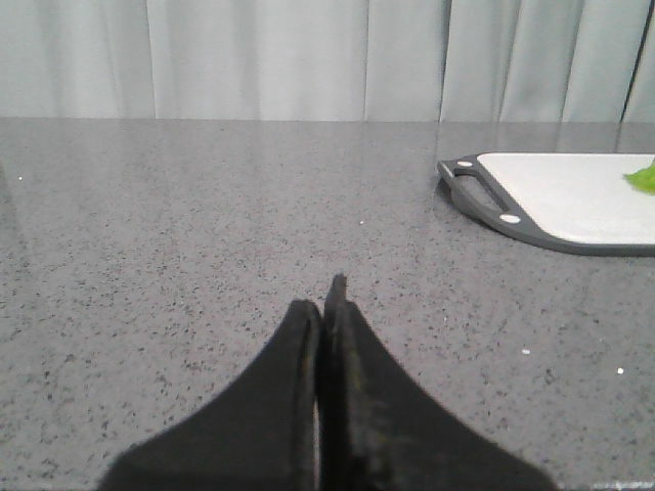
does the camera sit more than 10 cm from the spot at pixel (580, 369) Yes.
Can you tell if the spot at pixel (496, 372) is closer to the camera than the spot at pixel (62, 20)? Yes.
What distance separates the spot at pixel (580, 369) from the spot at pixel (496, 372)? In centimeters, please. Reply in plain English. Around 4.1 cm, point to point.
